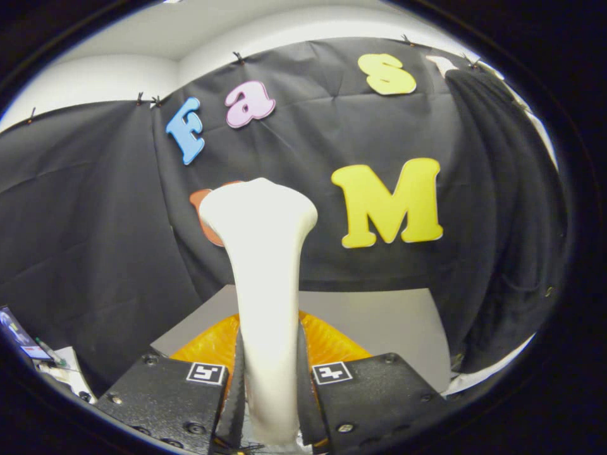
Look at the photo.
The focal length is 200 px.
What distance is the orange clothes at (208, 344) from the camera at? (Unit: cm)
8.0 cm
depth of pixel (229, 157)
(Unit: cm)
70.3 cm
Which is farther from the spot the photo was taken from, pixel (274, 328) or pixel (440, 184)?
pixel (440, 184)
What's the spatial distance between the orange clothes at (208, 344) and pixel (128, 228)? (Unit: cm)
90.6 cm
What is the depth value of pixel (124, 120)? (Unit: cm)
54.0 cm
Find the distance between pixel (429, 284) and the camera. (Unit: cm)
62.8 cm
